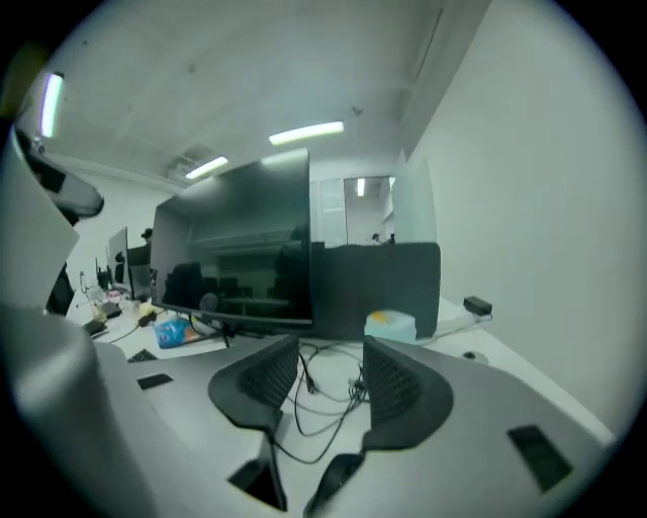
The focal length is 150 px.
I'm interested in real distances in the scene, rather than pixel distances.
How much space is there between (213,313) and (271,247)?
0.235 m

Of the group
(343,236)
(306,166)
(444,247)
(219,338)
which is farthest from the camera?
(343,236)

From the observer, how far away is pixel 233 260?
31.5cm

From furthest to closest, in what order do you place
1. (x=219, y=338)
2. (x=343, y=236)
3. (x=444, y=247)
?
(x=343, y=236), (x=444, y=247), (x=219, y=338)

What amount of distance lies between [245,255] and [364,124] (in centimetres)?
407.8

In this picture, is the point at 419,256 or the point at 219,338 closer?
the point at 419,256

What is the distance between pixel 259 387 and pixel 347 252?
0.297m

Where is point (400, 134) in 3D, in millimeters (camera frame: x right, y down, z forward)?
(1672, -2837, 2652)

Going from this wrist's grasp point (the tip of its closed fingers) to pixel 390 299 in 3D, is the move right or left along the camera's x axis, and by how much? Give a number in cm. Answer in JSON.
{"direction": "right", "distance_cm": 15.3}

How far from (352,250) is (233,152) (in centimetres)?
485.8

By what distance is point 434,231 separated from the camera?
5.658 feet

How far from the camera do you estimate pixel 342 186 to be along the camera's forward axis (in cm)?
300.3

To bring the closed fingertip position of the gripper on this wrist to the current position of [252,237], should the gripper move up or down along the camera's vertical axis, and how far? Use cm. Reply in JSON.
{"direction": "up", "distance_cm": 10.3}

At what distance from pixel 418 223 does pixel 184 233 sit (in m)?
2.441

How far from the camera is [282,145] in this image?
10.119 ft

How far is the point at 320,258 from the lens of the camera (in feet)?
1.152

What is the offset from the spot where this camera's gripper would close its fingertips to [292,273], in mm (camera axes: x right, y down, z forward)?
(-56, -29, 176)

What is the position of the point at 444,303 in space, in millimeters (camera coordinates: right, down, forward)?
(485, 174, 526)

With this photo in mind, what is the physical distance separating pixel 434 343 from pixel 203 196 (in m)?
0.725

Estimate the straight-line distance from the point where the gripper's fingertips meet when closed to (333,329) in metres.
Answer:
0.285

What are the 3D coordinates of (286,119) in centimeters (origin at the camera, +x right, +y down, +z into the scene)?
(-86.1, -307.3, 259.3)

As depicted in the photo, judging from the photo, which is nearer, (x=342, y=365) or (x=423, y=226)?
(x=342, y=365)

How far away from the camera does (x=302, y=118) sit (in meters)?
2.616

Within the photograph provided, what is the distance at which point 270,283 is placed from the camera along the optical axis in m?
0.292

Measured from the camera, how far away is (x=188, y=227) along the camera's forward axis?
35.3 cm

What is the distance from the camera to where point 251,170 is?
0.307 meters

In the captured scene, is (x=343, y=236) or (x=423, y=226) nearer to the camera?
(x=423, y=226)
